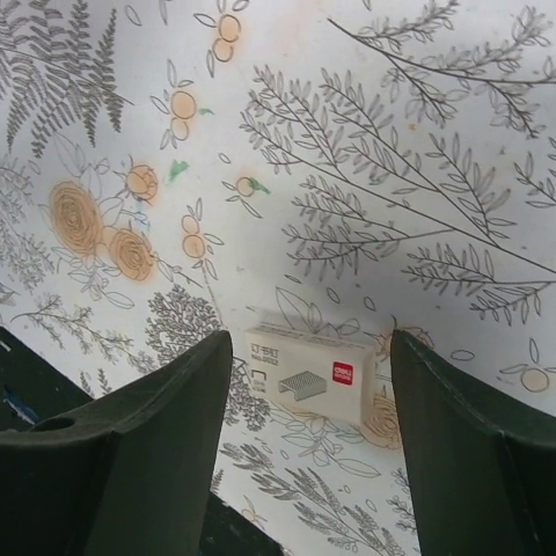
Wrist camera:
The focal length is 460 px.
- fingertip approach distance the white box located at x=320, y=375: 0.7 cm
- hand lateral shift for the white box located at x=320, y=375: right: 0.4 cm
